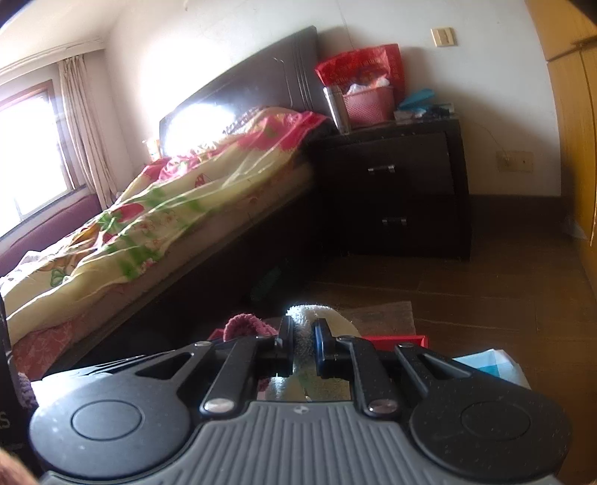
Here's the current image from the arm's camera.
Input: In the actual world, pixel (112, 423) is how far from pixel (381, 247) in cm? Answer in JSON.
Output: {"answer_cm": 99.2}
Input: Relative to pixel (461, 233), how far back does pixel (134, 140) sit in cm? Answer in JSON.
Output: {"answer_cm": 149.8}
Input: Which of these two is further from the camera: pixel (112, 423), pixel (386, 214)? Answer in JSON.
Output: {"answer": "pixel (386, 214)"}
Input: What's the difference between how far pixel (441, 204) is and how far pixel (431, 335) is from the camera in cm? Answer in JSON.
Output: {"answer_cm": 13.8}
